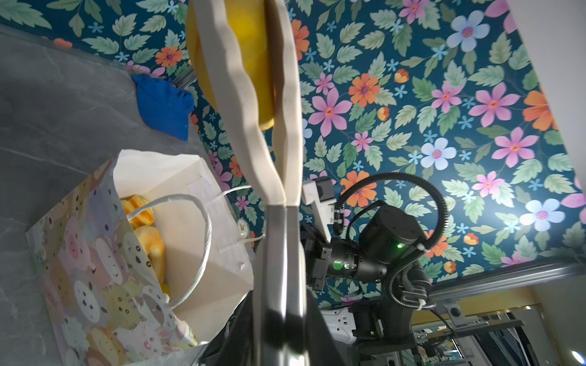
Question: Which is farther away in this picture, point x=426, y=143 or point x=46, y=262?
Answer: point x=426, y=143

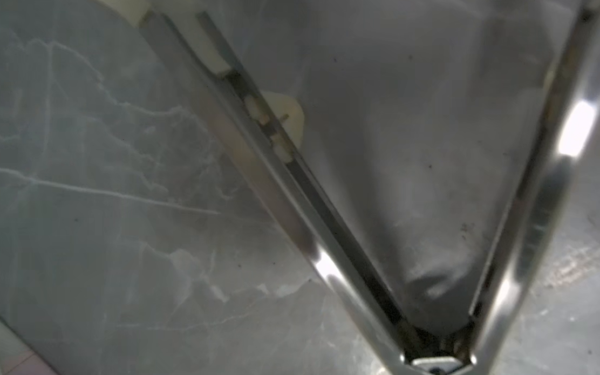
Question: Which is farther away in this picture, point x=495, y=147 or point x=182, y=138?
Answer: point x=182, y=138

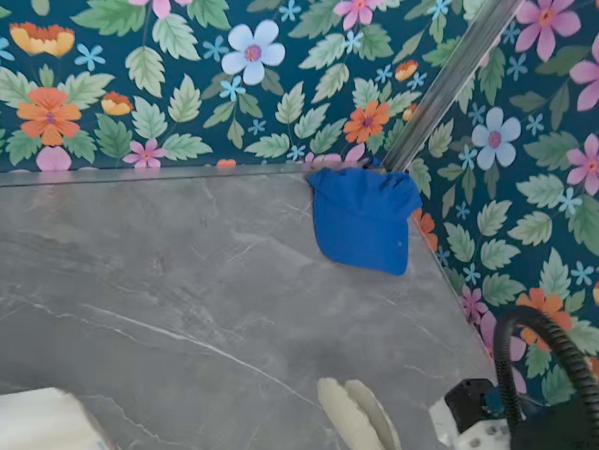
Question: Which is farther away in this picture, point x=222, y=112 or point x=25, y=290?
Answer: point x=222, y=112

